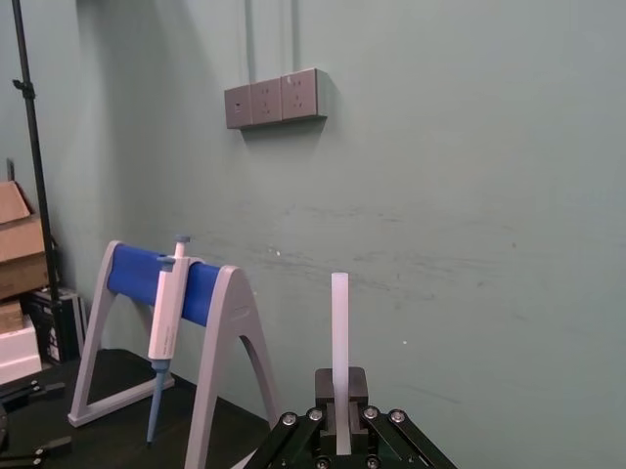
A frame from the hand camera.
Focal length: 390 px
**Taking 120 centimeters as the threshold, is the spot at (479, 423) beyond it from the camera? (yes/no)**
no

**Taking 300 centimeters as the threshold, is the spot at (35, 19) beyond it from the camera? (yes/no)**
no

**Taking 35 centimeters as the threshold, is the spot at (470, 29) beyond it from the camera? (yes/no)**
yes

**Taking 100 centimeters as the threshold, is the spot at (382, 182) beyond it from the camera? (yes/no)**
no

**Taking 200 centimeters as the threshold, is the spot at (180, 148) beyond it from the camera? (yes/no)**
no

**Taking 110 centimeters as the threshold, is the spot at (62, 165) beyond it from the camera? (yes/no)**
yes

